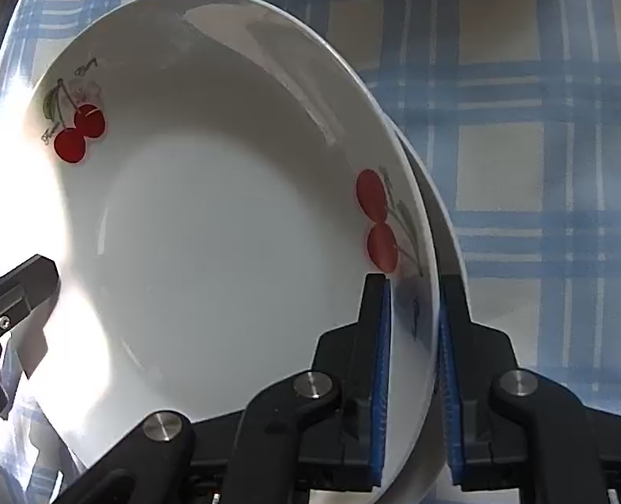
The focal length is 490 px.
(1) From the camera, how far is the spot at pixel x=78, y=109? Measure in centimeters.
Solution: 17.4 centimeters
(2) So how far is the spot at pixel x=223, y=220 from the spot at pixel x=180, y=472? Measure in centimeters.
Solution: 10.8 centimeters
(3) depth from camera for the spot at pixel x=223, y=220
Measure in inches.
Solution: 6.7 inches
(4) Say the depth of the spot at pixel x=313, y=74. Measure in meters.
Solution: 0.133 meters
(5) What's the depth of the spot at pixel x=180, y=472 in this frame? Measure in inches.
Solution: 2.8 inches
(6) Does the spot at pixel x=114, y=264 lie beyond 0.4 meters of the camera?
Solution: no
